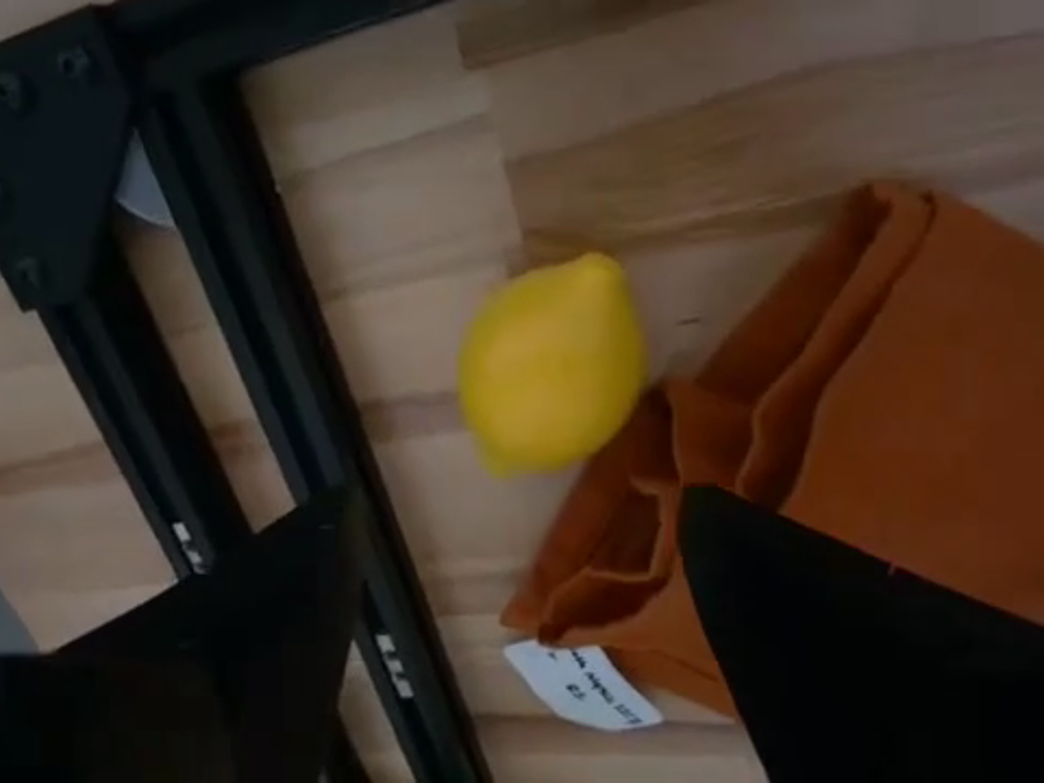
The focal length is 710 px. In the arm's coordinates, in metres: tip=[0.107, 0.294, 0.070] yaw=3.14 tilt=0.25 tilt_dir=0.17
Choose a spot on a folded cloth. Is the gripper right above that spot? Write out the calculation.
Folded cloth: pixel (892, 414)
Spot straight below the gripper: (561, 408)
Gap right in the picture: about 0.071 m
Gap up in the picture: about -0.004 m
Picture right, in the arm's axes = (cos(yaw), sin(yaw)) = (cos(3.14), sin(3.14)) = (-1.000, 0.002)
Picture up, in the arm's axes = (-sin(yaw), cos(yaw)) = (-0.002, -1.000)
Move = gap right * picture right + gap up * picture up = 0.071 * (-1.000, 0.002) + (-0.004) * (-0.002, -1.000) = (-0.071, 0.004) m
Goal = tip + move = (0.107, 0.294) + (-0.071, 0.004) = (0.036, 0.298) m
Length of the move = sqrt((-0.071)^2 + 0.004^2) = 0.071 m
Lined up (within 0.02 m)? 0.071 >= 0.02, so no
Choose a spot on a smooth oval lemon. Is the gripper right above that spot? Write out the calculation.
Smooth oval lemon: pixel (549, 362)
Spot straight below the gripper: (561, 408)
Gap right in the picture: about -0.004 m
Gap up in the picture: about 0.010 m
Picture right, in the arm's axes = (cos(yaw), sin(yaw)) = (cos(3.14), sin(3.14)) = (-1.000, 0.002)
Picture up, in the arm's axes = (-sin(yaw), cos(yaw)) = (-0.002, -1.000)
Move = gap right * picture right + gap up * picture up = -0.004 * (-1.000, 0.002) + 0.010 * (-0.002, -1.000) = (0.004, -0.010) m
Goal = tip + move = (0.107, 0.294) + (0.004, -0.010) = (0.111, 0.284) m
Length of the move = sqrt(0.004^2 + (-0.010)^2) = 0.011 m
Lined up (within 0.02 m)? 0.011 < 0.02, so yes
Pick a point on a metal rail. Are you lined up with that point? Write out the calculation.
Metal rail: pixel (272, 370)
Spot straight below the gripper: (561, 408)
Gap right in the picture: about -0.079 m
Gap up in the picture: about -0.004 m
Picture right, in the arm's axes = (cos(yaw), sin(yaw)) = (cos(3.14), sin(3.14)) = (-1.000, 0.002)
Picture up, in the arm's axes = (-sin(yaw), cos(yaw)) = (-0.002, -1.000)
Move = gap right * picture right + gap up * picture up = -0.079 * (-1.000, 0.002) + (-0.004) * (-0.002, -1.000) = (0.079, 0.004) m
Goal = tip + move = (0.107, 0.294) + (0.079, 0.004) = (0.186, 0.298) m
Length of the move = sqrt(0.079^2 + 0.004^2) = 0.079 m
Lined up (within 0.02 m)? 0.079 >= 0.02, so no
